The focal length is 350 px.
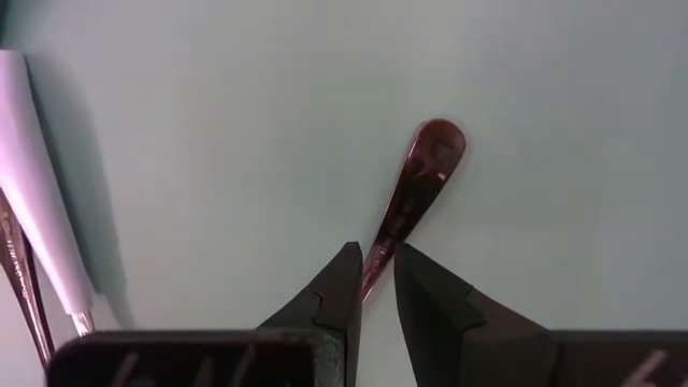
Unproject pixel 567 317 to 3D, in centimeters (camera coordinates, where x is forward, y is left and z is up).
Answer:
(13.2, -8.4, -4.6)

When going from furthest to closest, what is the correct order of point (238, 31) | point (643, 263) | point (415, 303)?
point (643, 263) > point (238, 31) > point (415, 303)

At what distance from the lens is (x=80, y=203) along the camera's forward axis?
0.119 metres

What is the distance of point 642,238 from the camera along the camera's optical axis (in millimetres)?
123

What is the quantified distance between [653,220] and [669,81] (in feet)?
0.154

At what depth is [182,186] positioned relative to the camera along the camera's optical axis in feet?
0.385

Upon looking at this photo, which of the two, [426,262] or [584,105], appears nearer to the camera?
[426,262]

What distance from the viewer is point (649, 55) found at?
10.6 cm

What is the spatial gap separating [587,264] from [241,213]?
0.413 feet

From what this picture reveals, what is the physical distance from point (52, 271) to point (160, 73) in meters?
0.077

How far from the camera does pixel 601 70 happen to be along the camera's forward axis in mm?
107

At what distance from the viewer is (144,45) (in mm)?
105

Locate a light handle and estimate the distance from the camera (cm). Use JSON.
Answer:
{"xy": [43, 183], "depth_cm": 11.3}

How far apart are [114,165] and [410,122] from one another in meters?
0.099

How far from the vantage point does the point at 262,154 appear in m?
0.114

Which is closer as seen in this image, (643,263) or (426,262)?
(426,262)

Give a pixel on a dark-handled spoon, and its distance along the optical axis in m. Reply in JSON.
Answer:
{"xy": [421, 177], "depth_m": 0.111}

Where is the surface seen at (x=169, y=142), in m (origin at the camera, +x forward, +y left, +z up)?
(0.113, 0.058, 0.018)

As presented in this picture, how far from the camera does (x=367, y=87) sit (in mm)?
109
